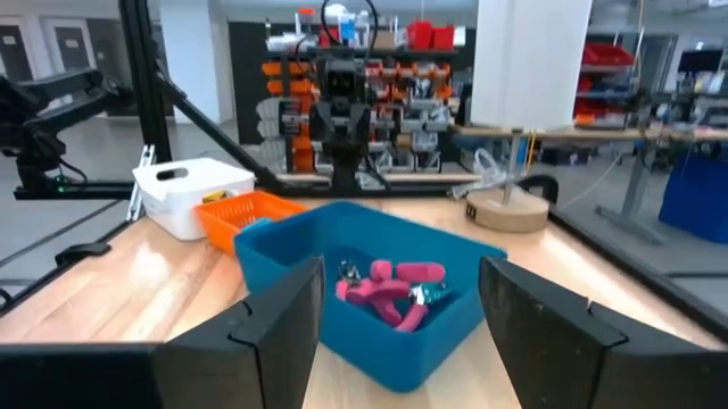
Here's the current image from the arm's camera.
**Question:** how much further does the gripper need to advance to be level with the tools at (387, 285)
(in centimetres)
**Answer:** About 22.6 centimetres.

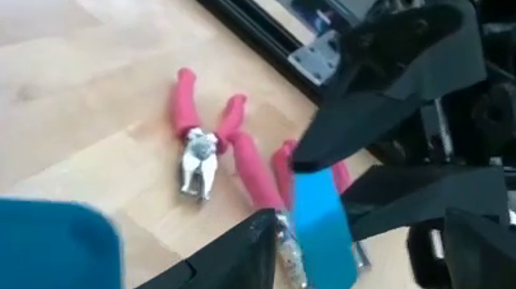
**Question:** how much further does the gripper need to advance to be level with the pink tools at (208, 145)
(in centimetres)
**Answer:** About 20.1 centimetres.

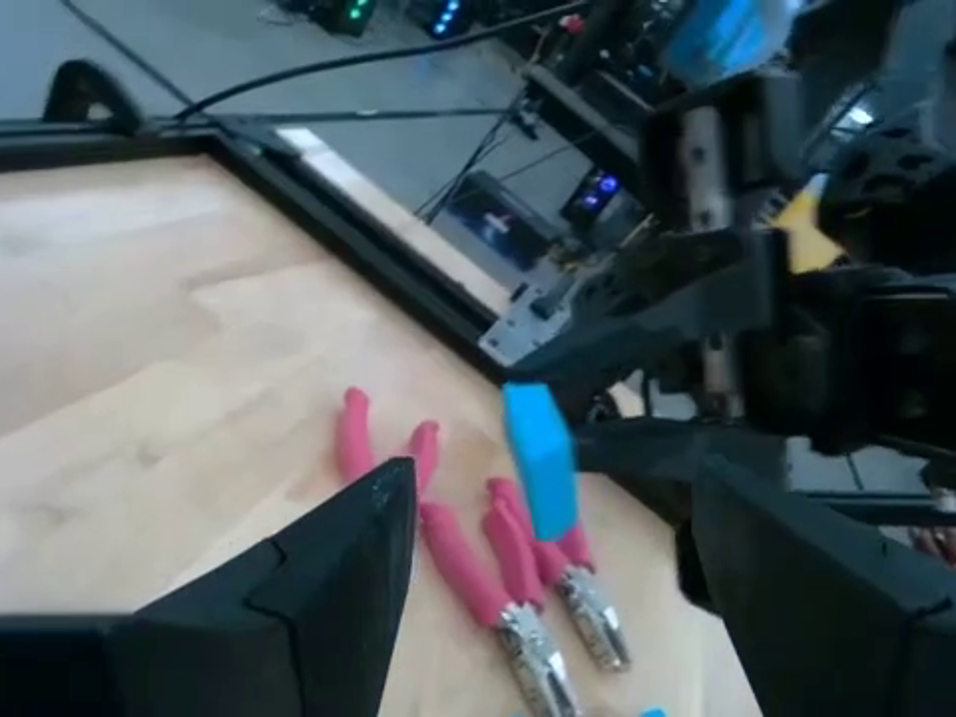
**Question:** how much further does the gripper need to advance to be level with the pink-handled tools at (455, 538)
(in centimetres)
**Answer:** About 20.5 centimetres.

